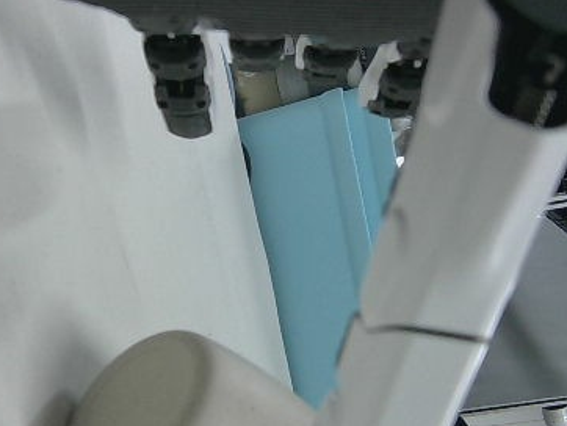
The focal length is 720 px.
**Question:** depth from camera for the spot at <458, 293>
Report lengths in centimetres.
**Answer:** Roughly 8.2 centimetres

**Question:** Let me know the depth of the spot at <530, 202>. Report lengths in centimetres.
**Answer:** Roughly 7.8 centimetres

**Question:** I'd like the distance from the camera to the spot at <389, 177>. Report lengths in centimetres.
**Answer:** Roughly 59.6 centimetres

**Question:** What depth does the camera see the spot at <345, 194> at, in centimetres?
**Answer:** Roughly 59.4 centimetres

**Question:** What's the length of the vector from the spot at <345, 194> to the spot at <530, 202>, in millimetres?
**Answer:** Roughly 517 millimetres

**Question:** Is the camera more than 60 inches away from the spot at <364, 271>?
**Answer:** No

